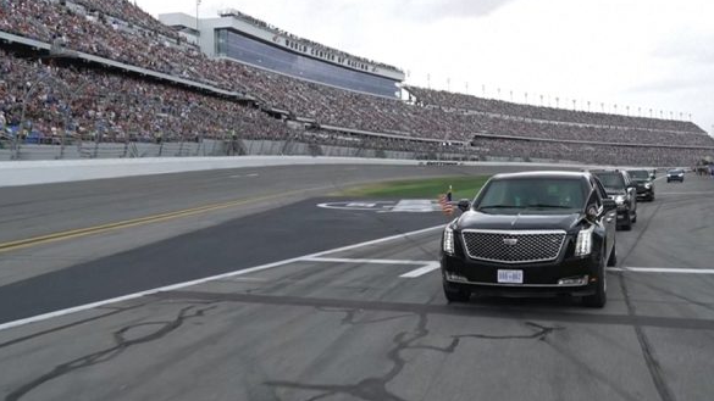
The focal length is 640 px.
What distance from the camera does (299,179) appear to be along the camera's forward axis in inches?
1311

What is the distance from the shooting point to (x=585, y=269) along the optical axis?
21.8ft

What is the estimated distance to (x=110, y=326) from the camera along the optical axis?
670 centimetres

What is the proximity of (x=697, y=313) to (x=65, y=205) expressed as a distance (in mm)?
17425

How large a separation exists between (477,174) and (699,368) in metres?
46.6

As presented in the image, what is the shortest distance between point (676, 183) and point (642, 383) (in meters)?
50.4

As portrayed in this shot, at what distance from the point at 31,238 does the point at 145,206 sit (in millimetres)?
6153

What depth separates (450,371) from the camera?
5017 millimetres

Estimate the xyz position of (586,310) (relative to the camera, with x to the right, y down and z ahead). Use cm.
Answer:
(251, 120, 697)

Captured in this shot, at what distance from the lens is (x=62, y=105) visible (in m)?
32.8

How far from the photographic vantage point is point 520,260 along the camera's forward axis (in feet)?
21.8

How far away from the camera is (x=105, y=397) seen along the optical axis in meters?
4.69

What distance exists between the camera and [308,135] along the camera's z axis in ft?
192

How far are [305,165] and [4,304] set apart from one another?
40.6 m

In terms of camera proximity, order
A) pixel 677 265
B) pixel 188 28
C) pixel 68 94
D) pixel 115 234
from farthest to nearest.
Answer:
pixel 188 28
pixel 68 94
pixel 115 234
pixel 677 265

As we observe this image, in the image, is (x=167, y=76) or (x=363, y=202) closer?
(x=363, y=202)

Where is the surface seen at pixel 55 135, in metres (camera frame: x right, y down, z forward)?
(-13.16, -2.84, 28.61)

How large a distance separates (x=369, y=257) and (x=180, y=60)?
47926 millimetres

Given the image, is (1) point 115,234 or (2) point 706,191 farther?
(2) point 706,191

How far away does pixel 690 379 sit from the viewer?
15.4ft

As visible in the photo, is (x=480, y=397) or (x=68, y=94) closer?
(x=480, y=397)

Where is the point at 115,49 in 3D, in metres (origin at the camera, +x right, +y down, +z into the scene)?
(-16.85, -10.59, 45.34)

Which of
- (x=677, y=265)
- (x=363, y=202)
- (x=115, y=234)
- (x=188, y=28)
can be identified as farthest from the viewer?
(x=188, y=28)
